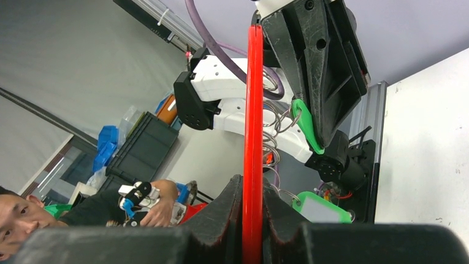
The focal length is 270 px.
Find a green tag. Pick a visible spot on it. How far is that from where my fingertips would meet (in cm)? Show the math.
Where the fingertips would meet: pixel (249, 179), depth ≈ 14.9 cm
Green tag: pixel (299, 105), depth ≈ 20.7 cm
Ahead = object depth - fingertip depth = 20.7 - 14.9 = 5.8 cm
Right of the fingertips ≈ 3.8 cm
Down from the fingertips ≈ -5.0 cm
Distance = √(ahead² + right² + down²) = √(5.8² + 3.8² + (-5.0)²) = 8.5 cm
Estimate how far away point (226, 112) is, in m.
0.481
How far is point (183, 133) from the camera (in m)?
2.482
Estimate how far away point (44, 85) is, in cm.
235.0
